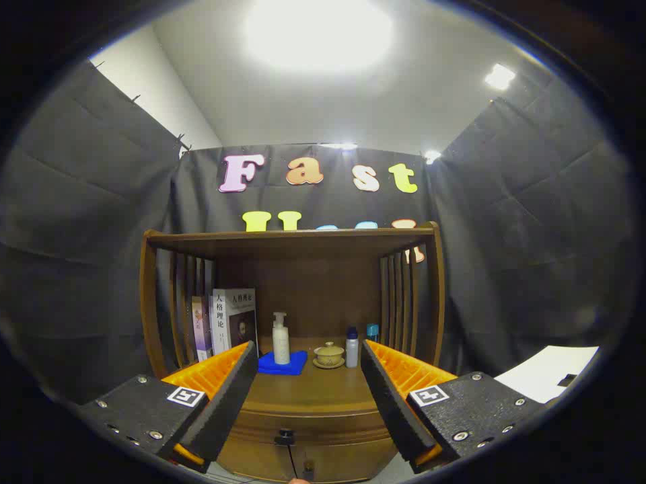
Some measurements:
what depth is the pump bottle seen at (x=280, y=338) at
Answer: ~0.522 m
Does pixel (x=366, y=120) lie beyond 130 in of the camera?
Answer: no
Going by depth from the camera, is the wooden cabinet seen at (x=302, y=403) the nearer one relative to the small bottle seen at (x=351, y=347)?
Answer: yes
